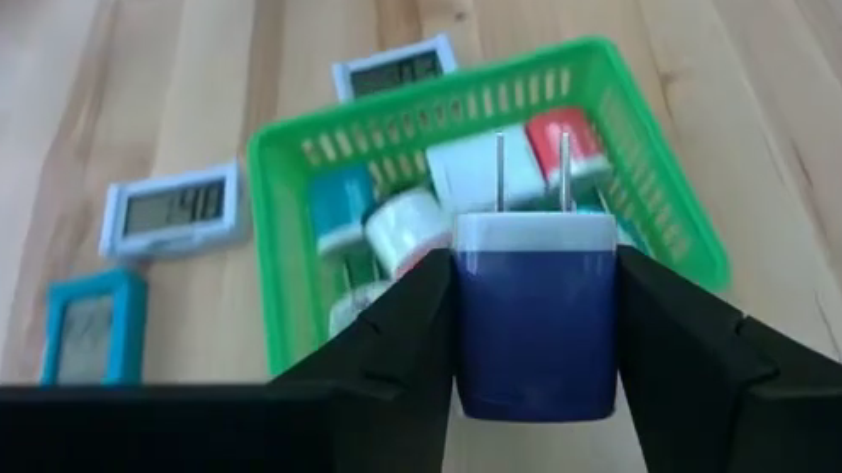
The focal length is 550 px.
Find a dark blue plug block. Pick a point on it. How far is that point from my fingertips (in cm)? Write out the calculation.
Where the fingertips would meet: pixel (537, 268), depth ≈ 11.0 cm
Dark blue plug block: pixel (536, 320), depth ≈ 8.6 cm
Ahead = object depth - fingertip depth = 8.6 - 11.0 = -2.4 cm
Right of the fingertips ≈ -0.2 cm
Down from the fingertips ≈ 0.4 cm
Distance = √(ahead² + right² + down²) = √((-2.4)² + (-0.2)² + 0.4²) = 2.4 cm
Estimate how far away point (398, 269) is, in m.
0.187
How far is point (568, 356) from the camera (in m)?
0.086
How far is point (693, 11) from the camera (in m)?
0.303
